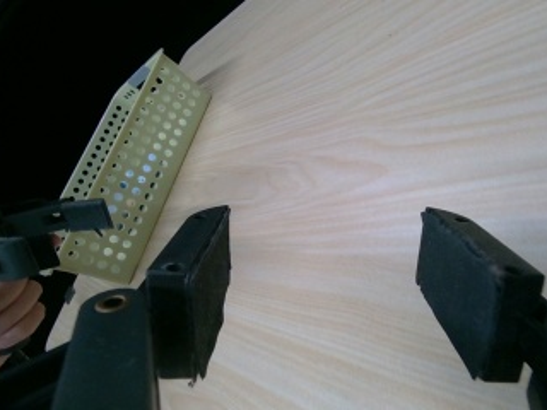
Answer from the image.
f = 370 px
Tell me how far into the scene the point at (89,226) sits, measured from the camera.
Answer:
12 inches
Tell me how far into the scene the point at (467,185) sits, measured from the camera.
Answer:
6 inches
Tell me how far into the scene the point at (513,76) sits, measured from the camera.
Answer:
7 inches
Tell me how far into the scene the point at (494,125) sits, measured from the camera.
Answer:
7 inches
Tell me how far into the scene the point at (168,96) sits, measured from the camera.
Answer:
18 inches
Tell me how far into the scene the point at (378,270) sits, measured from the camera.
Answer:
7 inches
